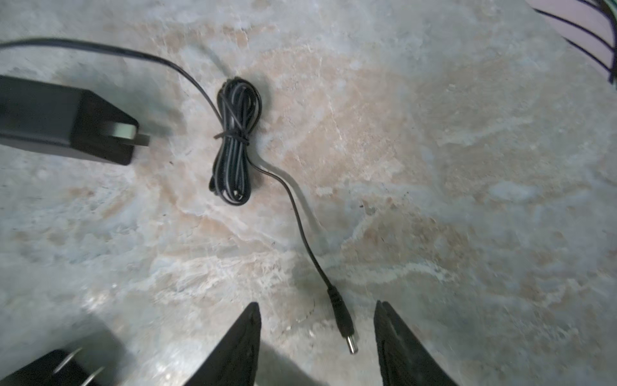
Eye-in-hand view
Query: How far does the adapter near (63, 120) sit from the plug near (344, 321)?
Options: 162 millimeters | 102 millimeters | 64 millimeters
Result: 162 millimeters
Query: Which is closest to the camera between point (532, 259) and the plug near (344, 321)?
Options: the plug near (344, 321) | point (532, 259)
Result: the plug near (344, 321)
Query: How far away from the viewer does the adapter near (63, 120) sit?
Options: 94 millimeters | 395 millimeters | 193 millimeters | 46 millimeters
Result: 94 millimeters
